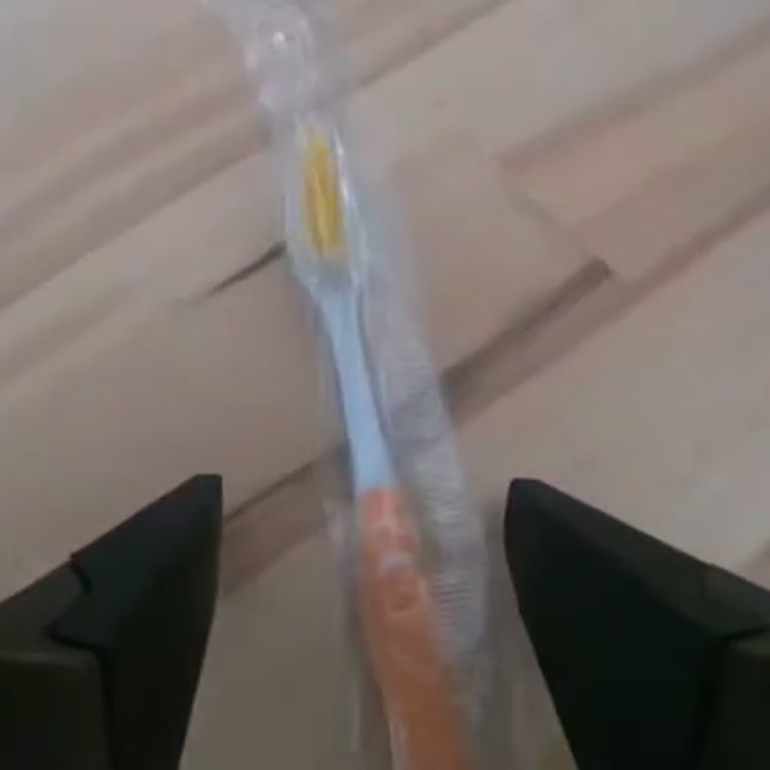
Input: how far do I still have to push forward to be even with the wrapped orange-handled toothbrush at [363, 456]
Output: 13mm
